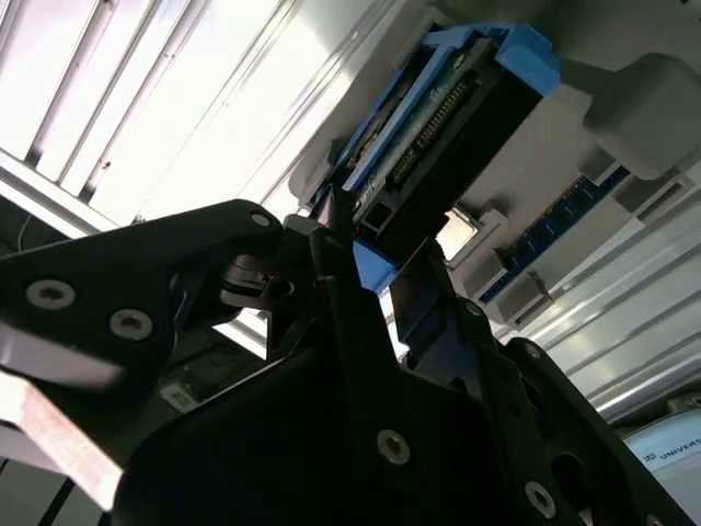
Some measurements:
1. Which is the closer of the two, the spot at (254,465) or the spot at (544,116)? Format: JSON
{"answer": "spot at (254,465)"}
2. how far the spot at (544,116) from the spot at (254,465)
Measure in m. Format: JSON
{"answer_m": 0.271}
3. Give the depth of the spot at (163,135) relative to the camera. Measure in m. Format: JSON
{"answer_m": 0.290}
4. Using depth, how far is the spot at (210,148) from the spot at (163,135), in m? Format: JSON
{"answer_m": 0.032}
